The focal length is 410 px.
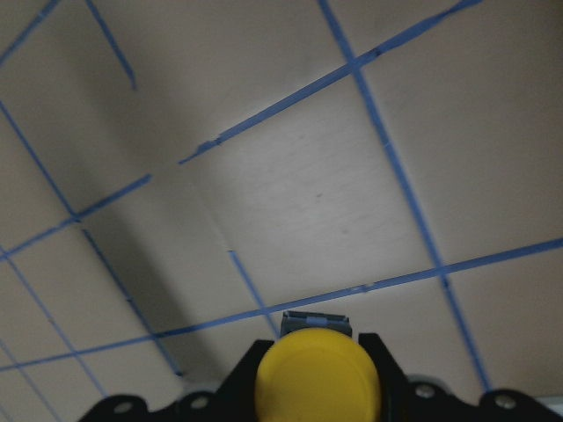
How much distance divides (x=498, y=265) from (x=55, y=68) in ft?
1.932

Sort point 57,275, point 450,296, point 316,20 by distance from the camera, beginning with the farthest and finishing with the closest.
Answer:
point 57,275, point 450,296, point 316,20

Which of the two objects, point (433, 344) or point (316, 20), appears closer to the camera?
point (316, 20)

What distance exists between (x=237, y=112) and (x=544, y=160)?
31.3 centimetres

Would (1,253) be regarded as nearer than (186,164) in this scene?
No

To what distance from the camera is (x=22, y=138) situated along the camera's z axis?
615 millimetres

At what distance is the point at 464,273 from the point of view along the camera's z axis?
450 millimetres

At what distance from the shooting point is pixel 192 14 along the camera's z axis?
43.6cm

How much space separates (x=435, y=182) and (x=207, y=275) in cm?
34.3

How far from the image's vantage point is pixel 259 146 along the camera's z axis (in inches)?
18.69

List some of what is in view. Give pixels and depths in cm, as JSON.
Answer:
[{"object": "round cap", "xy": [317, 373], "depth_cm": 12.7}]

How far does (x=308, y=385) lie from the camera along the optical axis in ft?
0.412

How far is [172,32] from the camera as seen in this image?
0.453 m

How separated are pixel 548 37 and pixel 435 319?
1.035ft

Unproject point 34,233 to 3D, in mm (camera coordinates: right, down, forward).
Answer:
(-430, 39, 707)

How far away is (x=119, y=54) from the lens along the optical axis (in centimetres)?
49.0

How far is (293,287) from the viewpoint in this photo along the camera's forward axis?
546 mm

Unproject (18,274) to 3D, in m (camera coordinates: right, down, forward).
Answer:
(-0.510, 0.123, 0.783)
